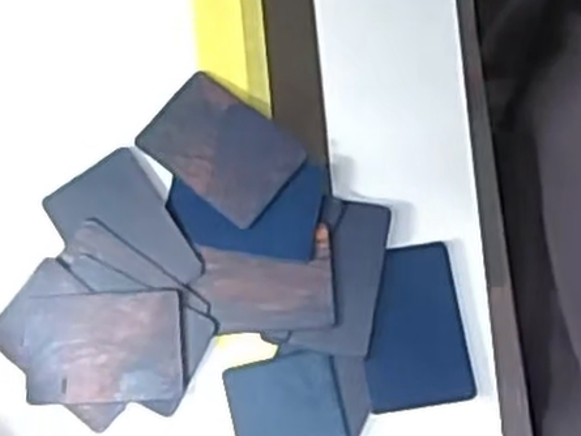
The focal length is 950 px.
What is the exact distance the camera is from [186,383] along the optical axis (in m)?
0.304

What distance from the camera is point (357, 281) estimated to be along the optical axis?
1.020ft

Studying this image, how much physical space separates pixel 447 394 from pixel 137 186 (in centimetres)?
12.2

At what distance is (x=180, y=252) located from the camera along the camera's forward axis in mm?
313

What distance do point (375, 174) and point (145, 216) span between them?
79mm

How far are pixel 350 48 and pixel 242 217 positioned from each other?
74mm

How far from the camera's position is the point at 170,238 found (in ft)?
1.033

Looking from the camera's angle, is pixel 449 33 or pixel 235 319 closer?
pixel 235 319

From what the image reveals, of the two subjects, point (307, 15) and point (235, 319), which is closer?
point (235, 319)

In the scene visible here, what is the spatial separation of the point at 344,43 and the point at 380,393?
0.402 ft

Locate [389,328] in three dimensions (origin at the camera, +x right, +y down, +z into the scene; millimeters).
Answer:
(32, 36, 308)

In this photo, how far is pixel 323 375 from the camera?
305mm

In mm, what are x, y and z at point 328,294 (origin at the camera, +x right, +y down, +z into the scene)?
(12, 25, 307)

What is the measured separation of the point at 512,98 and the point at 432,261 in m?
0.139

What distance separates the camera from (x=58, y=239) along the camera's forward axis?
316 mm

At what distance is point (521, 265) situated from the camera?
1.125ft

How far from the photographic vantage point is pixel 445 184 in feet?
1.070

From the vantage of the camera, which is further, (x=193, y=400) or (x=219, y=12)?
(x=219, y=12)

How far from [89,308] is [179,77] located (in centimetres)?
8.7

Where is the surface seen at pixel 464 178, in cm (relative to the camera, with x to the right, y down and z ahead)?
(5.9, -1.3, 32.7)

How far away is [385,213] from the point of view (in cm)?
31.9
